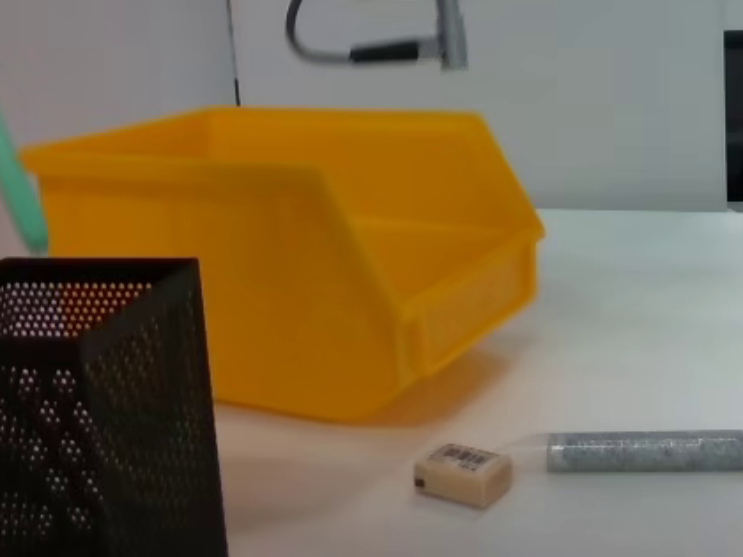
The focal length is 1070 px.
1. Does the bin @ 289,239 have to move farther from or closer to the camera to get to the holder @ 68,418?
closer
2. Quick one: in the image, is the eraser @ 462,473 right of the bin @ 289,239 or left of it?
right
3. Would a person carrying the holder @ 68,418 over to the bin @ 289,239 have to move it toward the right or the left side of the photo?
right
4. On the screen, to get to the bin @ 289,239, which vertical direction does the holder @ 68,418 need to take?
up
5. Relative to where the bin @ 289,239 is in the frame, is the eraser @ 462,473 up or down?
down
